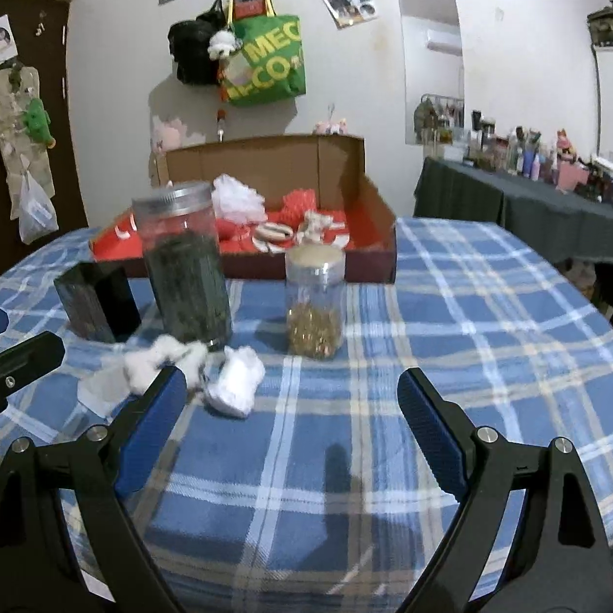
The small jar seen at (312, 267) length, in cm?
around 8.3 centimetres
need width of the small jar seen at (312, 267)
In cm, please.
around 3.9 centimetres
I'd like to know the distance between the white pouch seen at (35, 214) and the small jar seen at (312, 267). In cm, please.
around 141.2 centimetres
